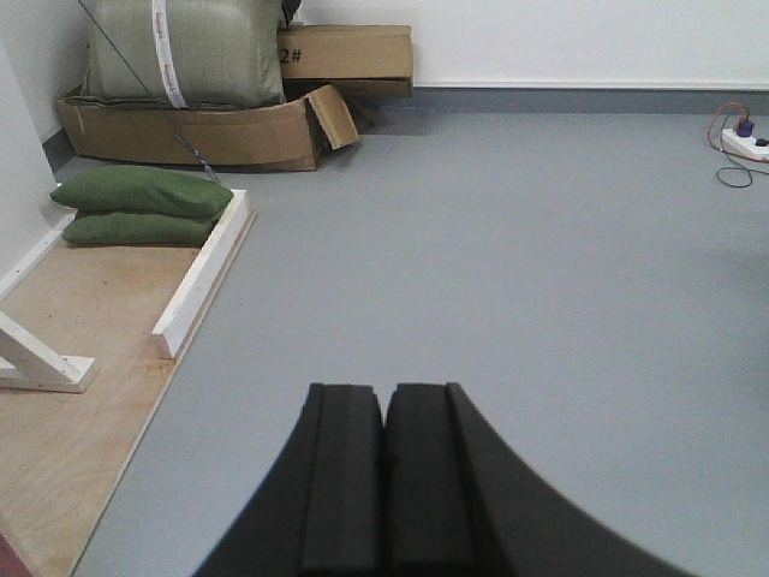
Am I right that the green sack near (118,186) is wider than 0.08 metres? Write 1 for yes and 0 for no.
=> 1
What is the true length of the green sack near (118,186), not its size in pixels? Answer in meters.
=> 0.47 metres
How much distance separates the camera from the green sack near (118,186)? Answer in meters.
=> 1.70 metres
